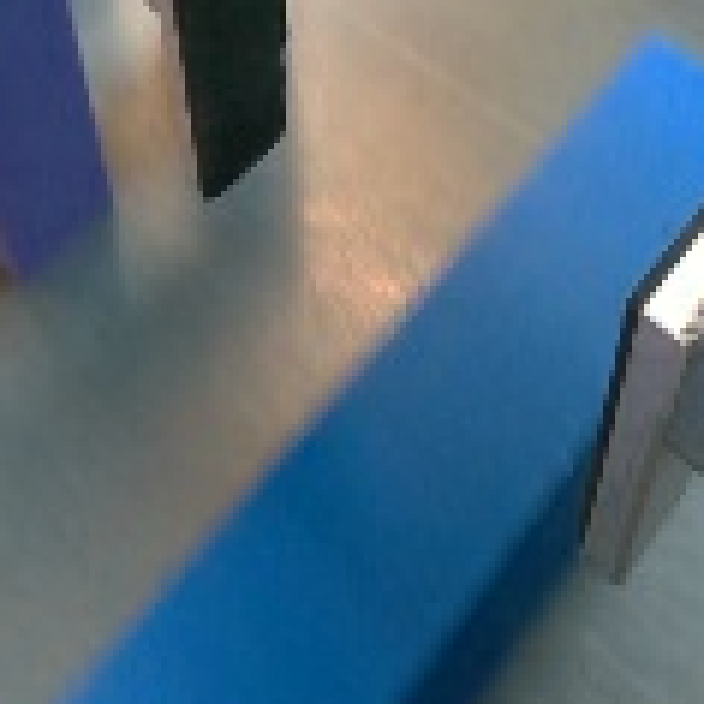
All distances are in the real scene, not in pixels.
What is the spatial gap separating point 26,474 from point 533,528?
0.366 ft

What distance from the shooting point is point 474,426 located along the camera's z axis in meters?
0.156

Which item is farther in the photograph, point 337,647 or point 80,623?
point 80,623

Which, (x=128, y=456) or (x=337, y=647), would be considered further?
(x=128, y=456)

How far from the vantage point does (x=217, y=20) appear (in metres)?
0.154

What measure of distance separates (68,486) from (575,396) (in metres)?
0.107

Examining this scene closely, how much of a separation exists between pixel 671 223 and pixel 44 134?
137mm

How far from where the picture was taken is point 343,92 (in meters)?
0.261

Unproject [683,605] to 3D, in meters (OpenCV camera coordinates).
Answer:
(0.065, 0.037, 0.178)

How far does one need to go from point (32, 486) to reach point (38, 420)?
1.4 centimetres

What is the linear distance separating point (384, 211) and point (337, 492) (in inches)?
3.80

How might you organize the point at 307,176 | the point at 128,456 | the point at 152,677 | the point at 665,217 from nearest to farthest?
the point at 152,677
the point at 665,217
the point at 128,456
the point at 307,176

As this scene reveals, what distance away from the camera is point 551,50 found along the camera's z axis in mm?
266

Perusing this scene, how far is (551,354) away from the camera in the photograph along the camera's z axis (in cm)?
16.3

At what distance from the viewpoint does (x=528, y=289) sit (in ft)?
0.562

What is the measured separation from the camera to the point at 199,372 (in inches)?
8.36

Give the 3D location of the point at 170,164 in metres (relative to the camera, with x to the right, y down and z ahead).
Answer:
(-0.047, -0.036, 0.248)

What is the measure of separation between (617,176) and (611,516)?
0.224 feet

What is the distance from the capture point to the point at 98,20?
28.1cm

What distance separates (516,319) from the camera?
0.168 m

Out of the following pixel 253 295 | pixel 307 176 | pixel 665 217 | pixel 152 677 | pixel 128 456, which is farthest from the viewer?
pixel 307 176

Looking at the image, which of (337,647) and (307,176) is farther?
(307,176)

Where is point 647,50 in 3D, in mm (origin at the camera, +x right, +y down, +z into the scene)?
(63, -48, 205)
